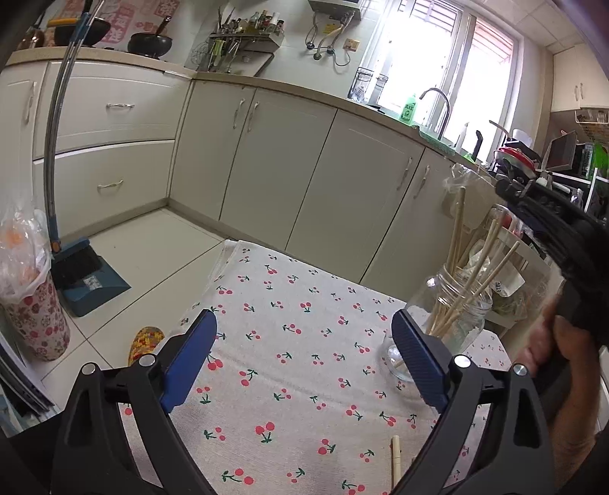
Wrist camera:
the point at (231, 374) camera depth: 16 centimetres
the point at (405, 245) camera distance: 92 centimetres
the point at (244, 407) range from camera: 14 centimetres
